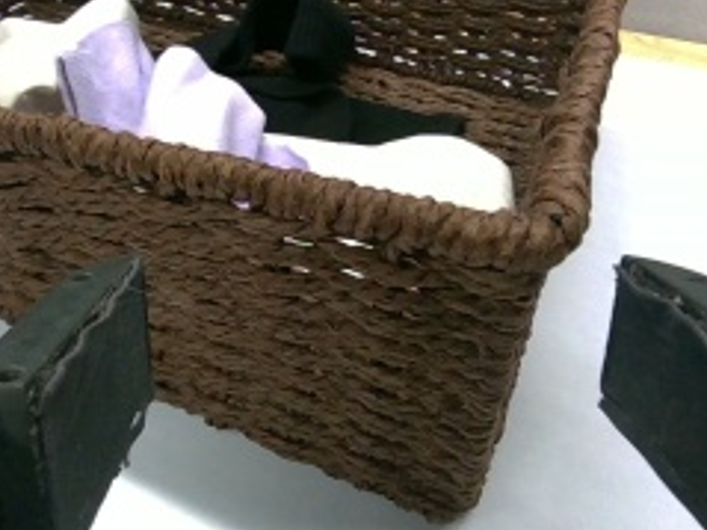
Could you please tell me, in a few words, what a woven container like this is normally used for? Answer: Storing and carrying household items.
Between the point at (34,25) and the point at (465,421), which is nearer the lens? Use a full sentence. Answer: Between the point at (465,421) and the point at (34,25), the one that comes first in depth is the point at (465,421).
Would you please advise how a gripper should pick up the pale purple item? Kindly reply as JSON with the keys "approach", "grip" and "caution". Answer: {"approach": "from above, over the open top", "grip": "pinch a raised fold gently", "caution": "avoid catching the rim or the neighbouring items"}
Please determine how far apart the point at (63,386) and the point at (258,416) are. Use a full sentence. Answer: From the point at (63,386) to the point at (258,416) it is 134 mm.
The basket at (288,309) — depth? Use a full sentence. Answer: Relative to the camera, the basket at (288,309) sits at a depth of 154 mm.
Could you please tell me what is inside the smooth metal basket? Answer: The basket is actually woven from a rope-like material rather than smooth metal, and it holds what look like soft fabric items.
